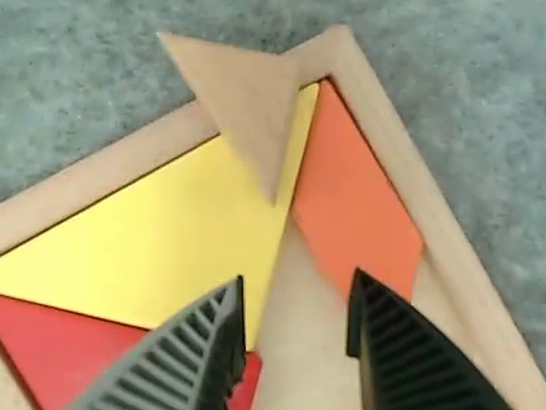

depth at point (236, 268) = 13.5 cm.
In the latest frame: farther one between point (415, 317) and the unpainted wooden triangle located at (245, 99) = The unpainted wooden triangle located at (245, 99).
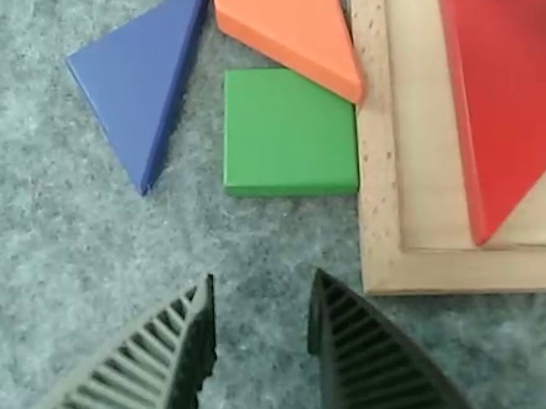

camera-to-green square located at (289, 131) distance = 14.5 cm.
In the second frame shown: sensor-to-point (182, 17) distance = 15.5 cm.
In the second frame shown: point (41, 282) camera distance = 14.6 cm.
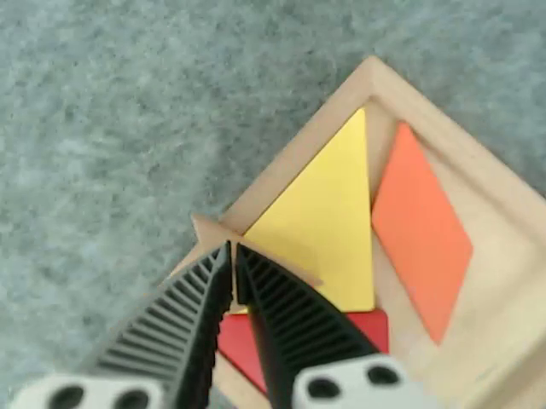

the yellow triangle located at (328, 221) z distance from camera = 12.4 cm.
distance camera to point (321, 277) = 12.6 cm.
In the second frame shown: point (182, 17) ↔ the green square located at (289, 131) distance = 4.4 cm.
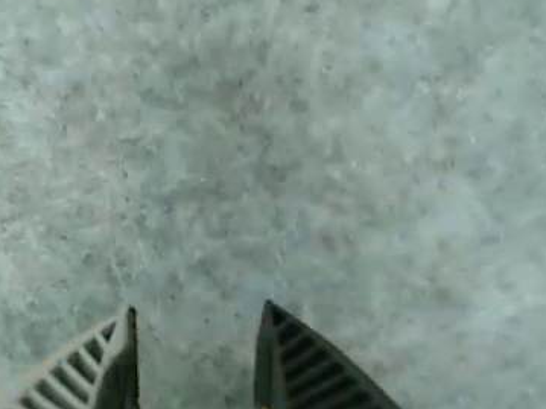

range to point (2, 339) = 12.9 cm.
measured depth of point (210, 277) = 14.0 cm.
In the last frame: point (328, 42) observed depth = 16.0 cm.
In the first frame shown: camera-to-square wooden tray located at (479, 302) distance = 13.9 cm.
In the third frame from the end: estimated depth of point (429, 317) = 14.0 cm.
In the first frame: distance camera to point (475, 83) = 15.1 cm.
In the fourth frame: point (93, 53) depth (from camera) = 14.9 cm.
